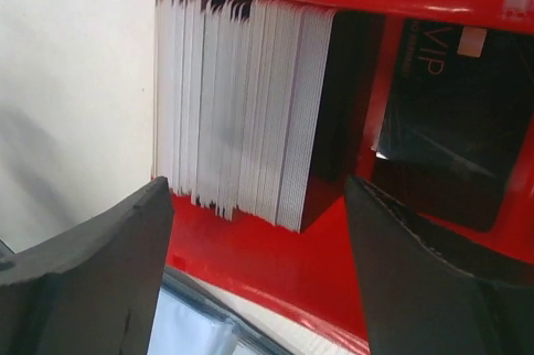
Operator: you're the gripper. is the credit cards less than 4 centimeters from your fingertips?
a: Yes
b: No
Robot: a
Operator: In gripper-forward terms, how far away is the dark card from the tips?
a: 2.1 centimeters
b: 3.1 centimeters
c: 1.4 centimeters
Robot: b
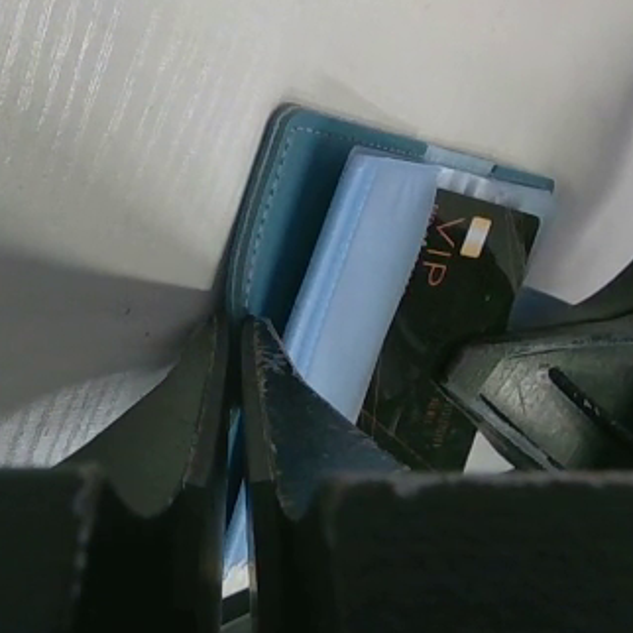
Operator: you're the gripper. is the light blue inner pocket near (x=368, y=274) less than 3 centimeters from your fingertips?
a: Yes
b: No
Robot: b
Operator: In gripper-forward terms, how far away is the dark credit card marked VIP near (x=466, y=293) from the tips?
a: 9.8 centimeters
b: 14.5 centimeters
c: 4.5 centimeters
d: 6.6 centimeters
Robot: c
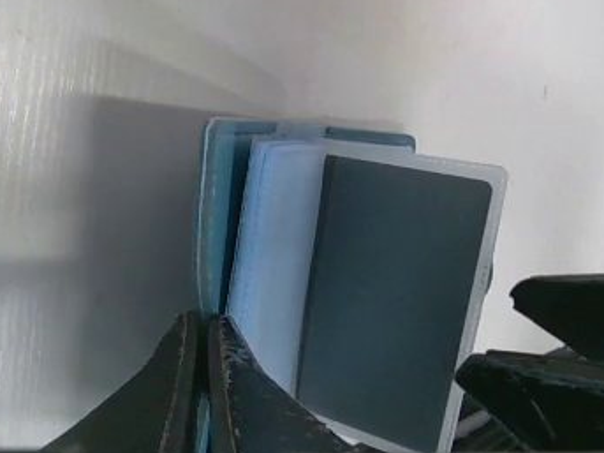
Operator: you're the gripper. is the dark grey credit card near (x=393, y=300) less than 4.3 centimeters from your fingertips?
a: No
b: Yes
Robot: a
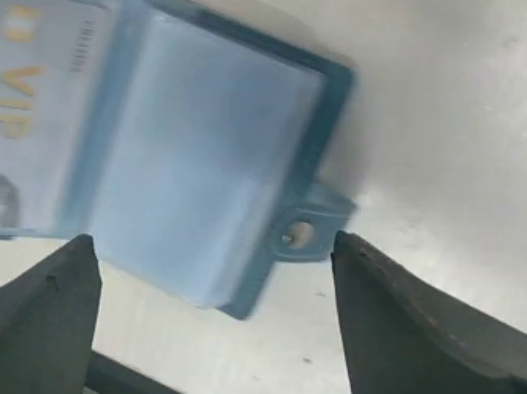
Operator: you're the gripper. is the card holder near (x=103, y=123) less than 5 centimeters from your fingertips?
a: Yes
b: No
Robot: b
